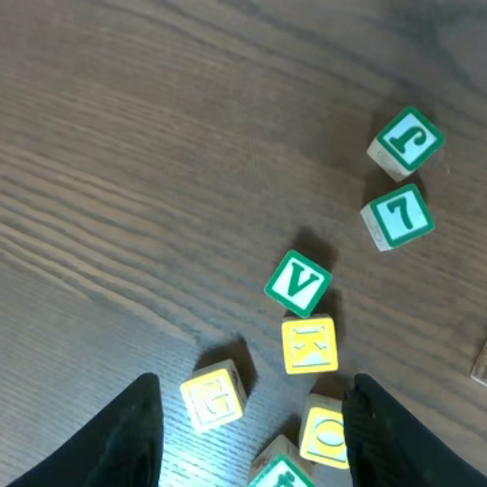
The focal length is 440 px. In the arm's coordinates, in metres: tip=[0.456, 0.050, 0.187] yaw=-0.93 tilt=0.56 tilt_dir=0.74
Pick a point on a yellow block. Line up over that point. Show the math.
Yellow block: at (307, 333)
Where the gripper would land: (265, 325)
Gap right in the image: about 0.025 m
Gap up in the image: about -0.001 m
Image right, in the arm's axes = (cos(yaw), sin(yaw)) = (cos(-0.93), sin(-0.93)) = (0.598, -0.802)
Image up, in the arm's axes = (-sin(yaw), cos(yaw)) = (0.802, 0.598)
Move = gap right * image right + gap up * image up = 0.025 * (0.598, -0.802) + (-0.001) * (0.802, 0.598) = (0.014, -0.021) m
Goal = tip + move = (0.456, 0.050) + (0.014, -0.021) = (0.470, 0.029) m
Distance to move = sqrt(0.014^2 + (-0.021)^2) = 0.025 m
Lined up already (within 0.02 m)? 0.025 >= 0.02, so no
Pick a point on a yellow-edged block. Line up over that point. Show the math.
Yellow-edged block: at (214, 394)
Where the gripper would land: (265, 325)
Gap right in the image: about -0.029 m
Gap up in the image: about -0.038 m
Image right, in the arm's axes = (cos(yaw), sin(yaw)) = (cos(-0.93), sin(-0.93)) = (0.598, -0.802)
Image up, in the arm's axes = (-sin(yaw), cos(yaw)) = (0.802, 0.598)
Move = gap right * image right + gap up * image up = -0.029 * (0.598, -0.802) + (-0.038) * (0.802, 0.598) = (-0.048, 0.001) m
Goal = tip + move = (0.456, 0.050) + (-0.048, 0.001) = (0.408, 0.051) m
Distance to move = sqrt((-0.048)^2 + 0.001^2) = 0.048 m
Lined up already (within 0.02 m)? 0.048 >= 0.02, so no
